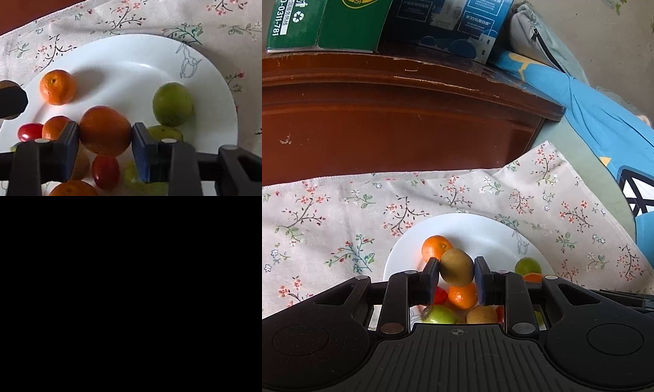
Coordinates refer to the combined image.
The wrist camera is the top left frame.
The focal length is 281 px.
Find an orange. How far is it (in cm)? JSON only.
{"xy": [105, 130], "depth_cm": 13.3}
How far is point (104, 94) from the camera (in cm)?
25.0
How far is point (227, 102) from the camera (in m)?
0.19
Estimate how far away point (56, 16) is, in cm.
35.3
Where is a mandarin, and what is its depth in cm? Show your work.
Location: (57, 87)
Edge pixels: (41, 96), (74, 79)
Size in pixels = √((74 − 41)² + (96 − 79)²) = 37 px
Physical size ≈ 3.4 cm
Distance from the camera = focal length × physical size ÷ size in pixels = 281 × 3.4 ÷ 37 = 25.8 cm
